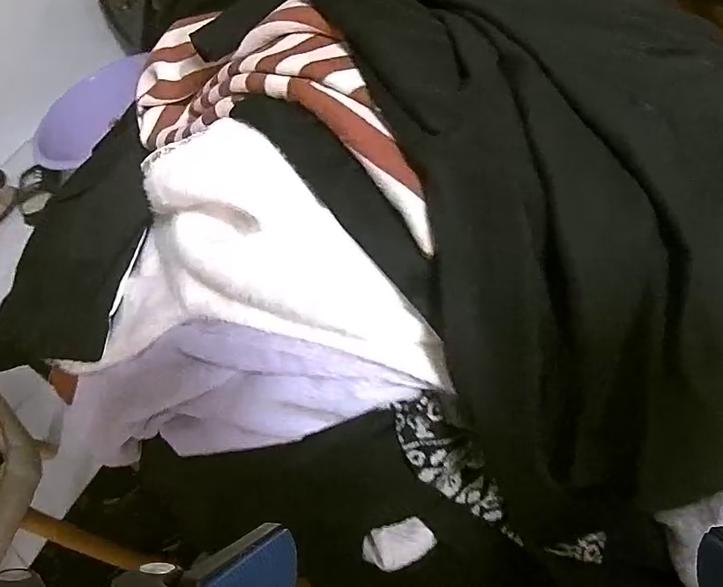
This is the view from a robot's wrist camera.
So how far away from us is pixel (501, 141) in this picture?
A. 301 millimetres B. 580 millimetres
Answer: A. 301 millimetres
Work out how far pixel (178, 264) is from the large black garment at (581, 163).
A. 243 millimetres B. 120 millimetres C. 491 millimetres
Answer: A. 243 millimetres
Tell which is farther away: the white fleece at (264, 286) or the large black garment at (581, 163).
A. the large black garment B. the white fleece
Answer: B. the white fleece
Which is closer to the camera if you compare pixel (48, 262) and pixel (459, 12)?
A. pixel (48, 262) B. pixel (459, 12)
Answer: B. pixel (459, 12)
Let me know how far beyond pixel (390, 136) pixel (449, 522) sits along the viewing direction.
A. 98 millimetres B. 183 millimetres
Answer: A. 98 millimetres
Estimate the camera's range to pixel (178, 264).
A. 135 millimetres B. 78 millimetres C. 399 millimetres D. 232 millimetres
Answer: C. 399 millimetres
